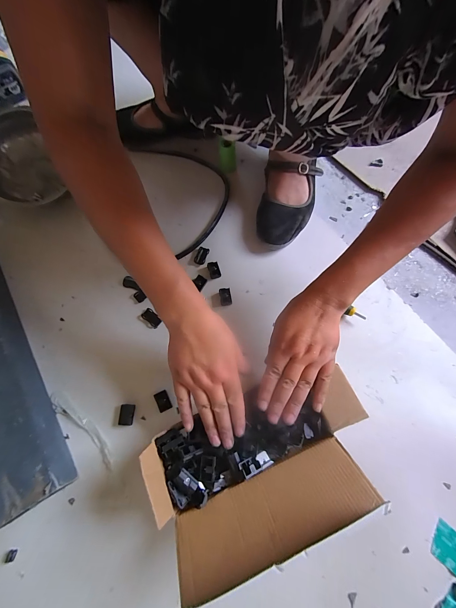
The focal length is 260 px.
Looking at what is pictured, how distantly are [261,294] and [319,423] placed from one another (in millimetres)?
215

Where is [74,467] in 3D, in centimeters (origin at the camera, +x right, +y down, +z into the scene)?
(-21.5, 22.8, 37.0)

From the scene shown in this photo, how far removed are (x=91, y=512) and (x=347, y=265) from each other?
45.7 centimetres

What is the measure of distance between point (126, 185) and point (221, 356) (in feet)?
0.702

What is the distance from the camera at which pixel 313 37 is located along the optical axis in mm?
127

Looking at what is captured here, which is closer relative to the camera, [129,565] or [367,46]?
[367,46]

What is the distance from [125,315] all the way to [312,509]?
0.367m

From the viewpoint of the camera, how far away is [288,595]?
1.062 feet

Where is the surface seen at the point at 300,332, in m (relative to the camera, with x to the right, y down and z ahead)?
(0.091, 0.036, 0.333)

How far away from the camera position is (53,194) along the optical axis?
1.719 feet

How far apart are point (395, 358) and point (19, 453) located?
0.537m

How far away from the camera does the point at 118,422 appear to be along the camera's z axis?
0.381 m

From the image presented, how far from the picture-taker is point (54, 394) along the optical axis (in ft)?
1.306

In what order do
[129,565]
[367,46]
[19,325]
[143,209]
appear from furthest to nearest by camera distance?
[19,325] > [129,565] > [143,209] > [367,46]

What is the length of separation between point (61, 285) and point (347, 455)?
1.684 feet

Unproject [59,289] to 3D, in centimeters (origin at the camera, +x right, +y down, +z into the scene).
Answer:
(-30.1, -2.6, 47.2)

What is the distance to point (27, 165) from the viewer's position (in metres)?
0.518

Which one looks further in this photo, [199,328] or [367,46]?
[199,328]

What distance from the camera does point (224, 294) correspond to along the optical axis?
1.453ft

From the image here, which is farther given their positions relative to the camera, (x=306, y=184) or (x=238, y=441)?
(x=306, y=184)

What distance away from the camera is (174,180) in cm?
58.1

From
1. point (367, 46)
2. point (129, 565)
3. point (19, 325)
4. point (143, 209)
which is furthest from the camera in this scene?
point (19, 325)

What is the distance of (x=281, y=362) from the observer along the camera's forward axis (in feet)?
1.102
